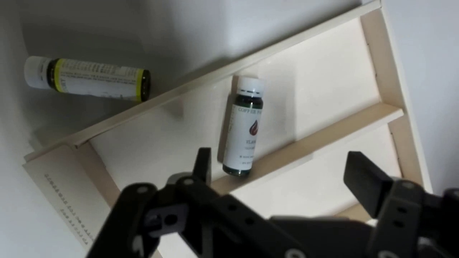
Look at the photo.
* **direct distance the light wooden tray @ (333, 66)–the similar yellow-banded bottle @ (98, 79) (cm):** 17.9
* **nearer of the light wooden tray @ (333, 66) and the similar yellow-banded bottle @ (98, 79):** similar yellow-banded bottle
* **the similar yellow-banded bottle @ (98, 79) grip opening (cm):** 2.3
